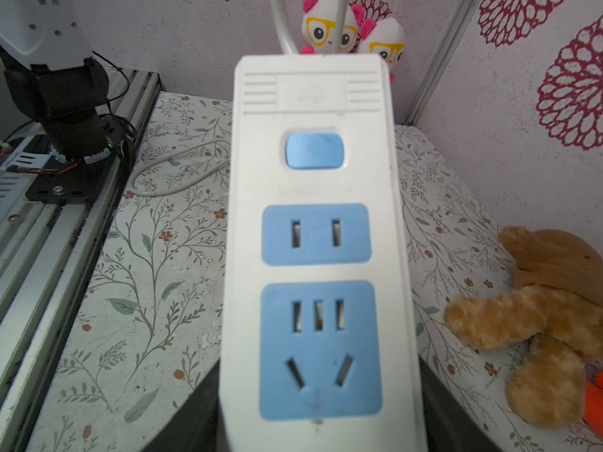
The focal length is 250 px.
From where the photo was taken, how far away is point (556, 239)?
0.37 metres

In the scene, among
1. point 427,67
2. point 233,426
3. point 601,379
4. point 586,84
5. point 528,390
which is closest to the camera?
point 233,426

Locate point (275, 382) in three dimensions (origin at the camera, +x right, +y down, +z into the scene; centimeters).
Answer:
(-0.7, 4.1, 7.2)

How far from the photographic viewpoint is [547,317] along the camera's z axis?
0.29m

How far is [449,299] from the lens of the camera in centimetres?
37.9

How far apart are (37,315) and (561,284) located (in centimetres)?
60.4

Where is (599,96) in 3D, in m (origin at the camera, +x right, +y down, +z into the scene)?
(0.515, -0.208, 0.389)

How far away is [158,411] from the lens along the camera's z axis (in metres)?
0.25

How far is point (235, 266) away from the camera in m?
0.08

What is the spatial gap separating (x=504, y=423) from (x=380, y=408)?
348 millimetres

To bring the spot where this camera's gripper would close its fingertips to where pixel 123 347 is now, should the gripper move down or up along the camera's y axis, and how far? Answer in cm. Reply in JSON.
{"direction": "down", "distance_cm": 6.5}

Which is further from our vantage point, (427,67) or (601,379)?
(427,67)

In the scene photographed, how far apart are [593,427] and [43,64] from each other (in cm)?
76.0

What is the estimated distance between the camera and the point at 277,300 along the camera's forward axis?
0.08 m

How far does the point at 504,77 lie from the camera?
0.54 m

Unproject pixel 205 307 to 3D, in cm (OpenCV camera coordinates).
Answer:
(-11.1, 8.9, 31.1)

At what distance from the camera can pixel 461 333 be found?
0.32 m

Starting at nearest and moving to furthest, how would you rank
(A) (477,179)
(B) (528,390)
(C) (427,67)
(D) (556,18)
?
(B) (528,390), (D) (556,18), (A) (477,179), (C) (427,67)

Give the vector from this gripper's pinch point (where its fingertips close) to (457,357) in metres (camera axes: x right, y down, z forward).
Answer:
(0.200, 0.114, 0.227)

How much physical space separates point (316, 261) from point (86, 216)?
1.351ft

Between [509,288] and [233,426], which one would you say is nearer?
[233,426]

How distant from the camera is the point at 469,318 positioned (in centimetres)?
31.3

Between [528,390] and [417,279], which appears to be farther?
[417,279]

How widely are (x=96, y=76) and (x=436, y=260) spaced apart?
547 mm

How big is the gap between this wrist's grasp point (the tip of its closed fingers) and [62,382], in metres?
0.28

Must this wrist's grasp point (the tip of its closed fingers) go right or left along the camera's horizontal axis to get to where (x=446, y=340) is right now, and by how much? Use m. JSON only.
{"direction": "right", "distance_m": 0.191}

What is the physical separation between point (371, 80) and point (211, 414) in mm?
110
